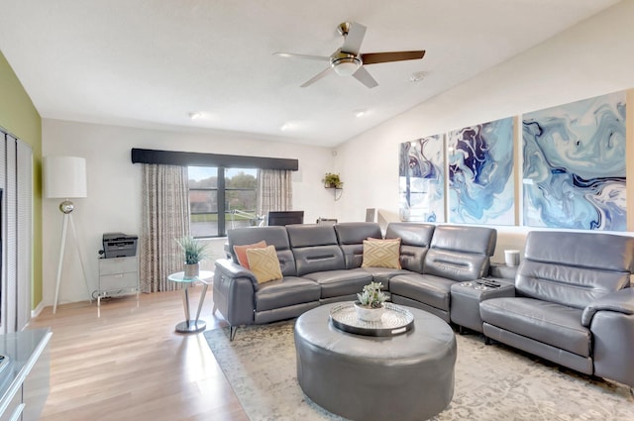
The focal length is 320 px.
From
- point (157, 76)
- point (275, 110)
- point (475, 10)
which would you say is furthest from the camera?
point (275, 110)

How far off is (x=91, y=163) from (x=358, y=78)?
4.02 meters

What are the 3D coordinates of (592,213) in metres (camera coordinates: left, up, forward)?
(-2.66, -0.03, 3.08)

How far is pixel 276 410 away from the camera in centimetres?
205

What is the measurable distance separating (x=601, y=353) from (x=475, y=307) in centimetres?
94

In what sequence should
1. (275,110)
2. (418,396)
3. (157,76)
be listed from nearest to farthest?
(418,396), (157,76), (275,110)

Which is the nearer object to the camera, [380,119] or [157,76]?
[157,76]

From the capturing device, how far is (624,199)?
9.48 ft

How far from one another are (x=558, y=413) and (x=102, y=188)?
561 cm

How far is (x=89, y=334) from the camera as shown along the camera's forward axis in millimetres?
3350

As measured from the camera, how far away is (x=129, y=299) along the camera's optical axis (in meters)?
4.58

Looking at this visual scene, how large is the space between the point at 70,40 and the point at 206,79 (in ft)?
4.06

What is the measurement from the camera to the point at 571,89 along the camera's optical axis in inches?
128

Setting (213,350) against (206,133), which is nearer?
(213,350)

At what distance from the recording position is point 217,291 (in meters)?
3.57

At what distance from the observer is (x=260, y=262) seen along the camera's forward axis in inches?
141

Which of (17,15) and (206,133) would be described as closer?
(17,15)

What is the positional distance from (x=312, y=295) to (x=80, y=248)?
11.4ft

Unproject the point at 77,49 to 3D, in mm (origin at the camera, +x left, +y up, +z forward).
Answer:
(2164, 1460, 2887)

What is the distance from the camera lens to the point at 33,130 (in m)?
3.84

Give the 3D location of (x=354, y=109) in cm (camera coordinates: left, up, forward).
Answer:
(-58, 157, 495)

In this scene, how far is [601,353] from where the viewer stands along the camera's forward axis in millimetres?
2188

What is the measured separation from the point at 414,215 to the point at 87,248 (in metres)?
4.84
